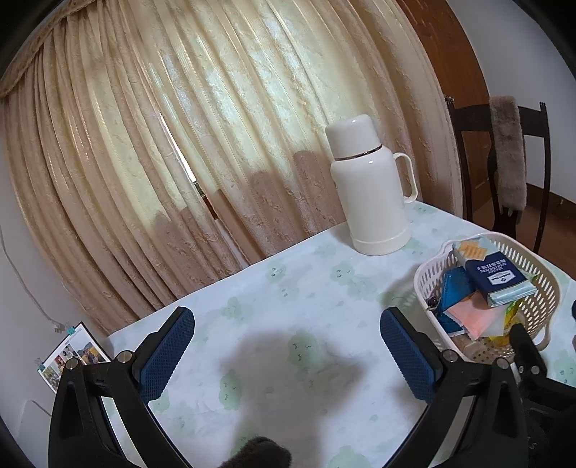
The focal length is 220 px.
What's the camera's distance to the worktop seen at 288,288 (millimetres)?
413 mm
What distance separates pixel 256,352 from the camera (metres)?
0.308 m
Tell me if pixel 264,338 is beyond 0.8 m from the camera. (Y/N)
N
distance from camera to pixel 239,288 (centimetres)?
47.1 cm
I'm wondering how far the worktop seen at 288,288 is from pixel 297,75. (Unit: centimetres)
77.7 cm
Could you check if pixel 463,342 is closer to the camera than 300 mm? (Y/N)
Y
